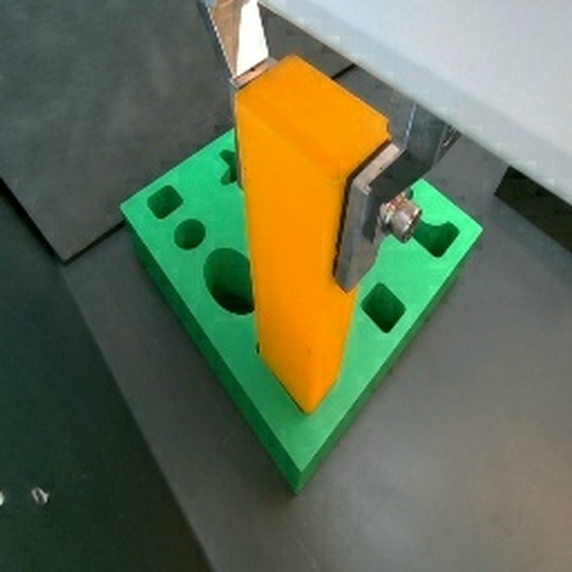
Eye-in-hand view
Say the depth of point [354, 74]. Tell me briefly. Maybe 52.5 centimeters.
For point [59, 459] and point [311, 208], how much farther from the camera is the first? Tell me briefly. Depth difference is 4.7 centimeters.
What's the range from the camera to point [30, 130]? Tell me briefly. I'd estimate 31.9 centimeters.
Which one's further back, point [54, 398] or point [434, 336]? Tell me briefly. Point [434, 336], I'd say.
